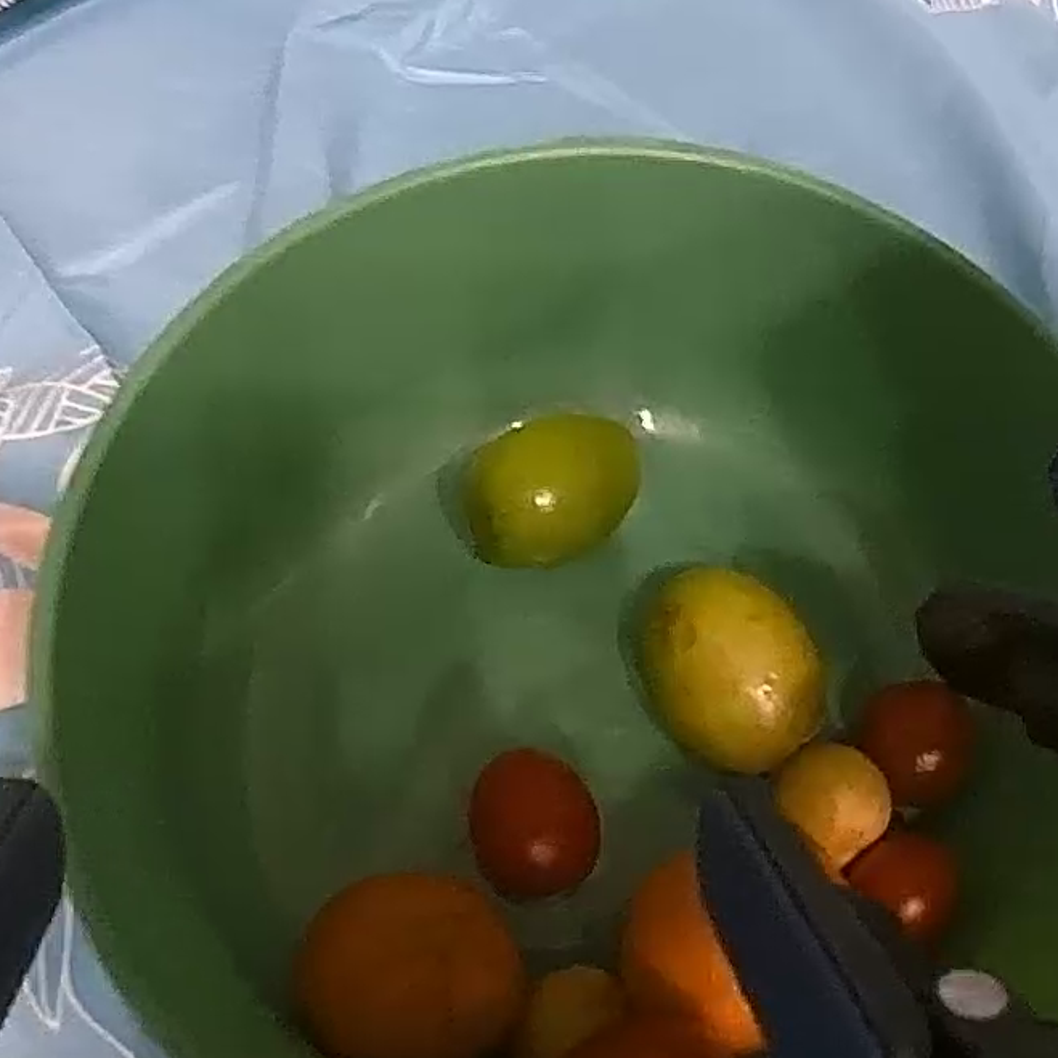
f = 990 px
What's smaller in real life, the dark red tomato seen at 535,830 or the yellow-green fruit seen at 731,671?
dark red tomato
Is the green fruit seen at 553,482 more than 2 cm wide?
Yes.
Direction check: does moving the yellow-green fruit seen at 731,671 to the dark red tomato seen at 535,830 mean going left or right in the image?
left
